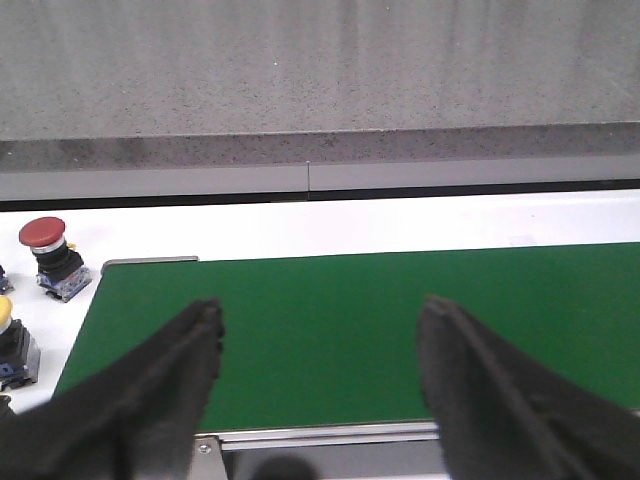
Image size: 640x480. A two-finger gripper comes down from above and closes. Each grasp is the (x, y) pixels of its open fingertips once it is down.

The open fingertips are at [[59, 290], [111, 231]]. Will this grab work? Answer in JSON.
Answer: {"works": false, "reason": "misses"}

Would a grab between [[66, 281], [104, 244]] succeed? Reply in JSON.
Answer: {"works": false, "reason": "misses"}

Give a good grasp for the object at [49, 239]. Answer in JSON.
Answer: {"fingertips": [[26, 286], [79, 227]]}

